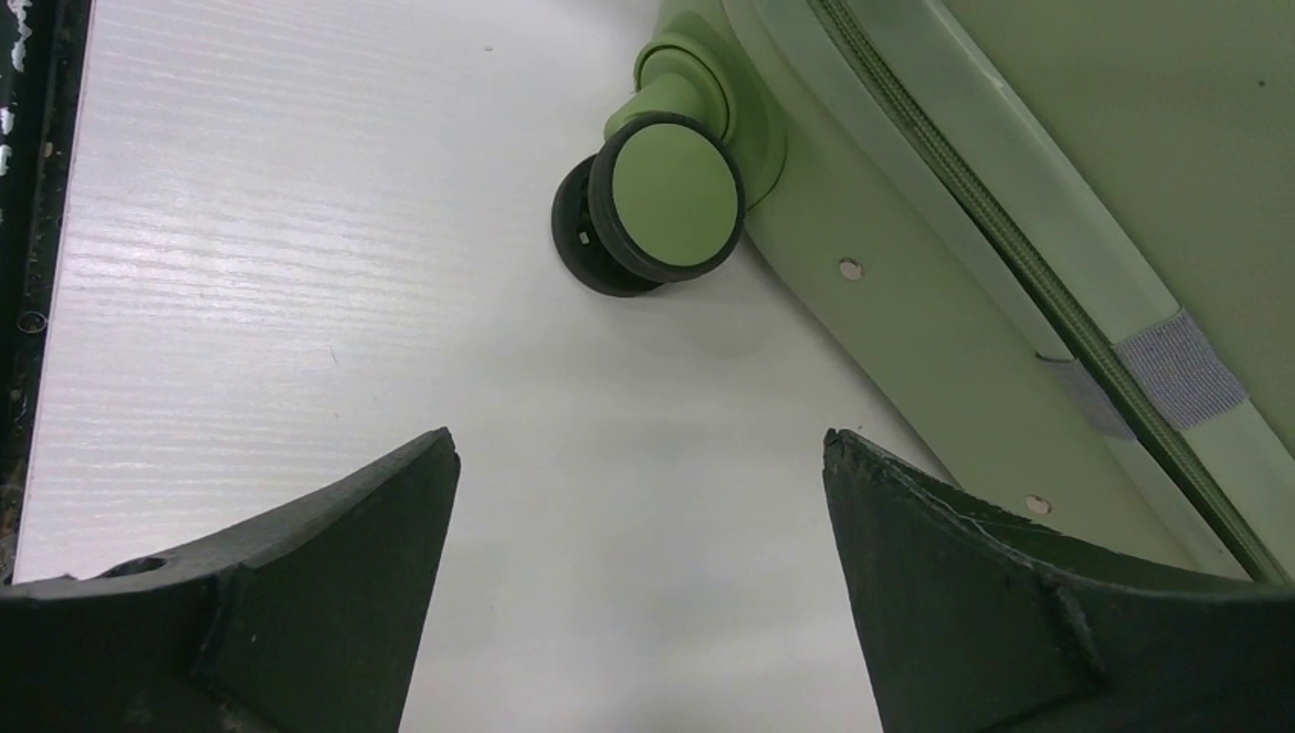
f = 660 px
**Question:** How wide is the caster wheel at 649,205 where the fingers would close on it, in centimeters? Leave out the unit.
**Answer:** 6.7

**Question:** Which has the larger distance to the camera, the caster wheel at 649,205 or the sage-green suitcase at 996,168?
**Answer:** caster wheel

